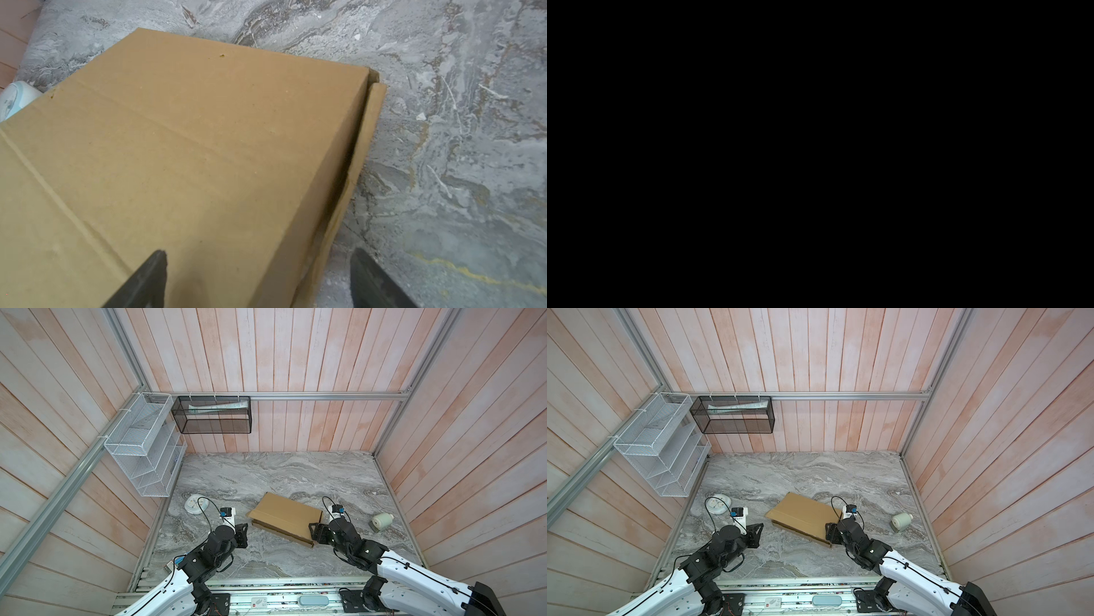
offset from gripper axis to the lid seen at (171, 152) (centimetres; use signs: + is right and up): (-5, 0)
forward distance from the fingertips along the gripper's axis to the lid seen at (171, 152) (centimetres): 7
